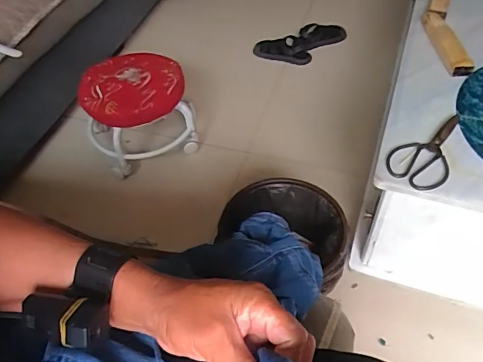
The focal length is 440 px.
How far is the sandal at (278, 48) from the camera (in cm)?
163.7
